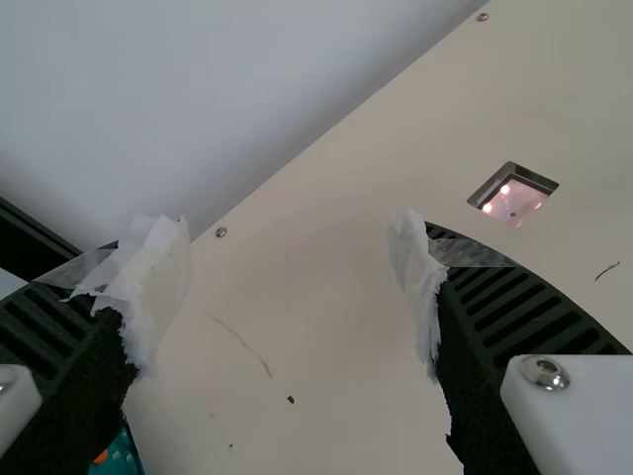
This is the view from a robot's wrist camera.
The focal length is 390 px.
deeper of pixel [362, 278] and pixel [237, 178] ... pixel [237, 178]
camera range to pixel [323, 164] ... 0.436 metres
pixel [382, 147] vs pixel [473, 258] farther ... pixel [382, 147]
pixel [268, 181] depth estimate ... 0.449 metres
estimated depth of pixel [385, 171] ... 0.403 metres
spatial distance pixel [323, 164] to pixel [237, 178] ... 0.119 metres
